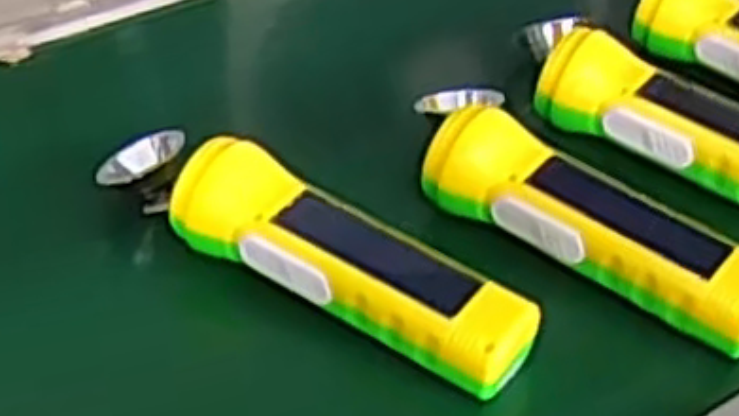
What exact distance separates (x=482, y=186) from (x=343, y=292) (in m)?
0.090

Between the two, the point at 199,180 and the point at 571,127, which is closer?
the point at 199,180

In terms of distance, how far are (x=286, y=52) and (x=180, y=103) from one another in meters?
0.097

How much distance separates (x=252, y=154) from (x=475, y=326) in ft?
0.432

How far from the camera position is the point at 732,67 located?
2.276ft

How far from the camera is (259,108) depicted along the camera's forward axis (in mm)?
1063

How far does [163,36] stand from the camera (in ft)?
3.467

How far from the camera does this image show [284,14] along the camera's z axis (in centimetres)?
105.0

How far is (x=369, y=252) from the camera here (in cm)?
54.4

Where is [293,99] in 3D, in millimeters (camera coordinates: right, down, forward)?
(-63, -90, 1064)

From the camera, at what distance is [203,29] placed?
1055 mm

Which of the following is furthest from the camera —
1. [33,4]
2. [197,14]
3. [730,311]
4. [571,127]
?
[197,14]

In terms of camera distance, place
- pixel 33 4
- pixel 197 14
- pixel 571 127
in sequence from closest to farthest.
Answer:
1. pixel 571 127
2. pixel 33 4
3. pixel 197 14

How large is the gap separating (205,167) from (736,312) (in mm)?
235

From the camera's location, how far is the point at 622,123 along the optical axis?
0.637m

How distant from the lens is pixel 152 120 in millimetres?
1067

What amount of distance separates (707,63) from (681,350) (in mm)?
202

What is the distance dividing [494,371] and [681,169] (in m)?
0.177

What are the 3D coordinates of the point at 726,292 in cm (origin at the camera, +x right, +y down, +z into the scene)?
(14.9, 3.5, 53.6)

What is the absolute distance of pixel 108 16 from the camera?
74.4 cm

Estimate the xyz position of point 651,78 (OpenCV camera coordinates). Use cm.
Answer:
(14.2, -6.5, 64.9)

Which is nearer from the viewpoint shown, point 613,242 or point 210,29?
point 613,242

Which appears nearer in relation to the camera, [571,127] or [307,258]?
[307,258]
